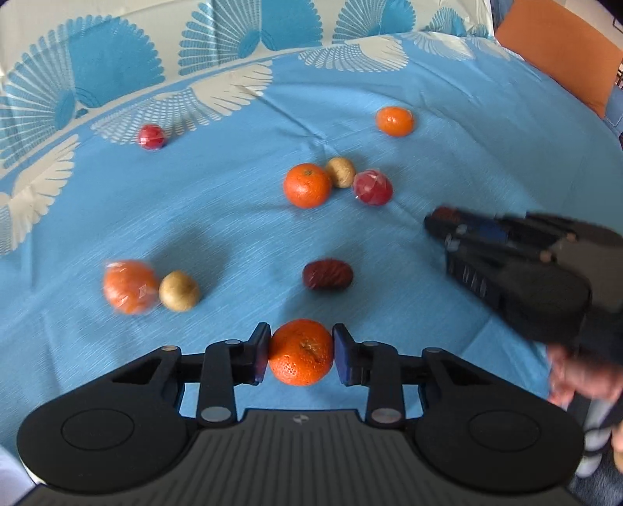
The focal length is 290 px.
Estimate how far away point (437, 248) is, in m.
0.209
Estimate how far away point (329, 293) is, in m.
0.190
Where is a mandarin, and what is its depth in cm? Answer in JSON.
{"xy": [301, 352], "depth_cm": 12.6}
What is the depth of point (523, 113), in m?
0.359
